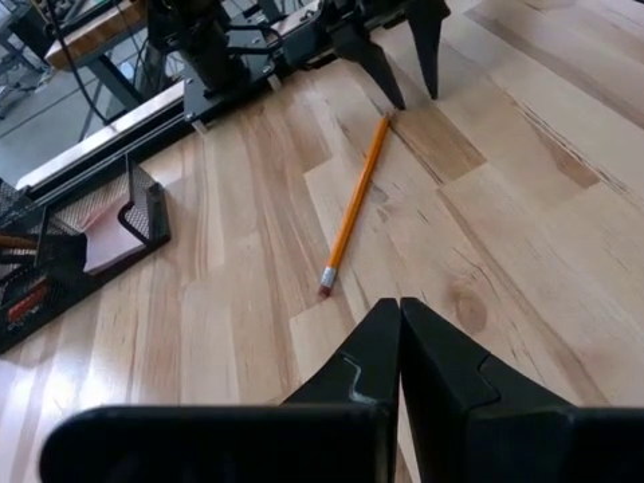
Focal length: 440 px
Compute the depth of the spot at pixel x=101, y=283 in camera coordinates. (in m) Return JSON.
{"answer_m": 0.439}

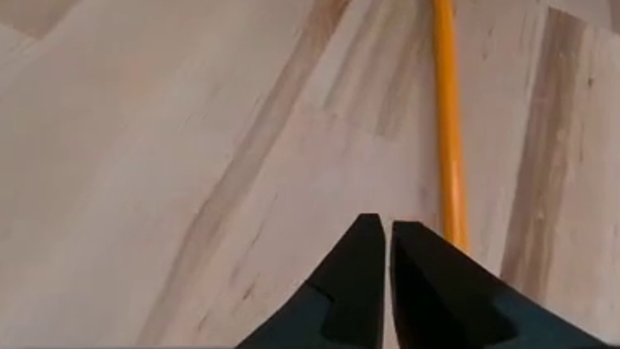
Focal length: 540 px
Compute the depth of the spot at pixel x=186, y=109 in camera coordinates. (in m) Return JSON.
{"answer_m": 0.193}

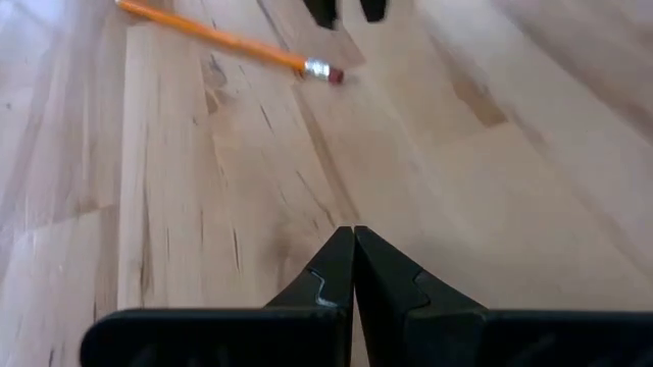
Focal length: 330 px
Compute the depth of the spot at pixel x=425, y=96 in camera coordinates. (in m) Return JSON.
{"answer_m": 0.161}

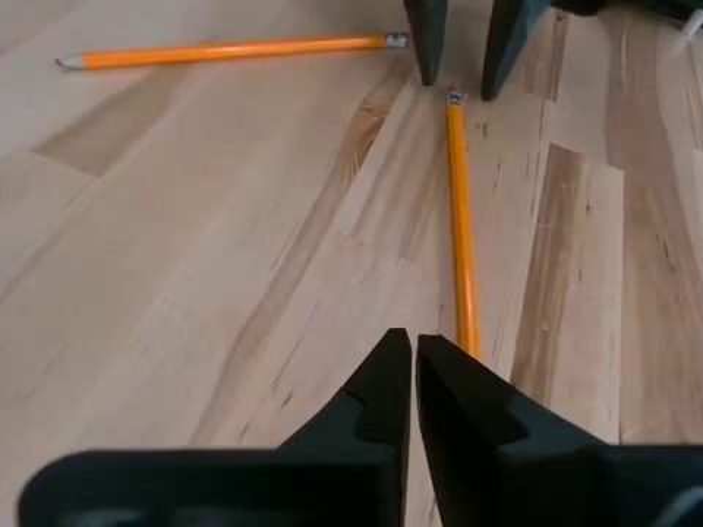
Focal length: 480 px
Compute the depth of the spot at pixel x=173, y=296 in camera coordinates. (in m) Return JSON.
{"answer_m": 0.175}

